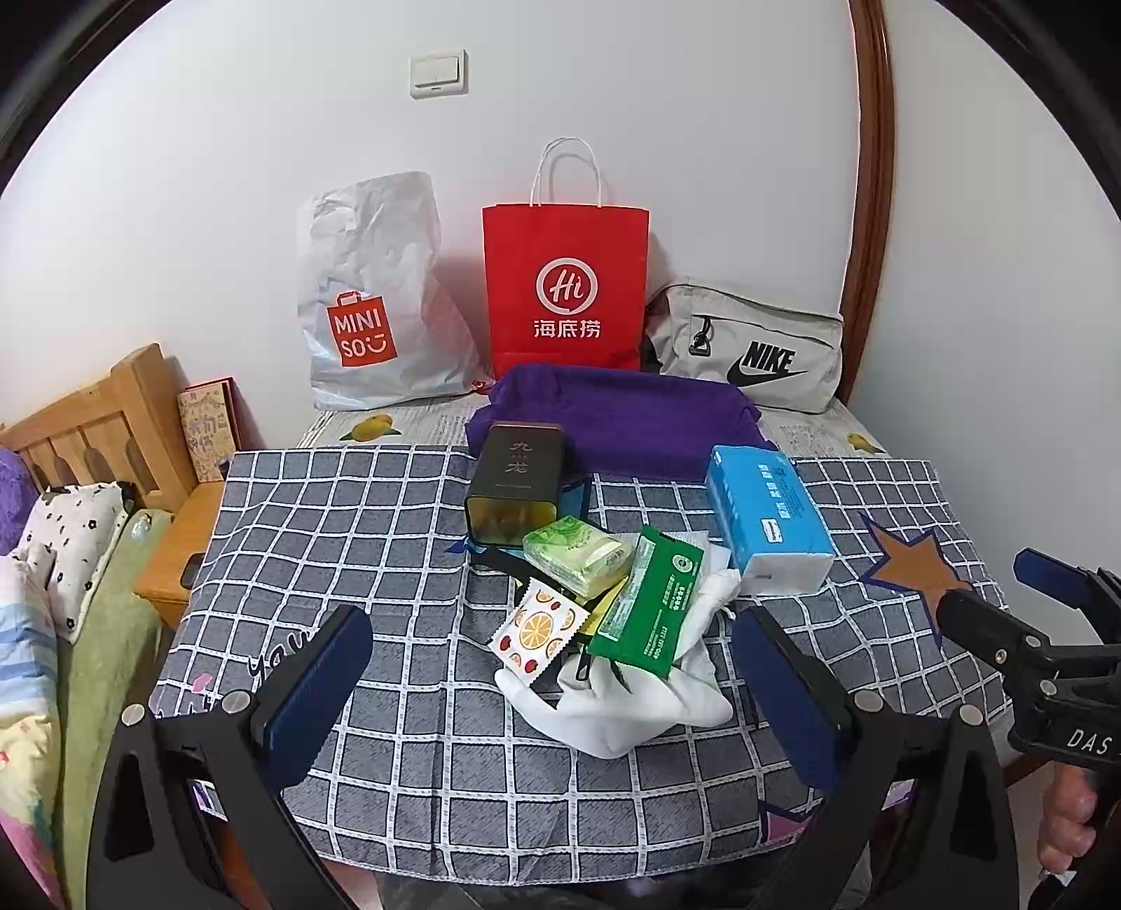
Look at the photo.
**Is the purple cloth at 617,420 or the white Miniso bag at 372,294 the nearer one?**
The white Miniso bag.

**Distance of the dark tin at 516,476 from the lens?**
37.5 centimeters.

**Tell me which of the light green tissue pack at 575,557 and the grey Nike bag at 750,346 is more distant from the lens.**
The grey Nike bag.

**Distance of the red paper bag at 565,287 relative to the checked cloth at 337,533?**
43.5 centimeters.

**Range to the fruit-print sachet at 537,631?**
28.9 centimeters.

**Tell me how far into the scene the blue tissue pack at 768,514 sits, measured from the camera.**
34.5 centimeters.

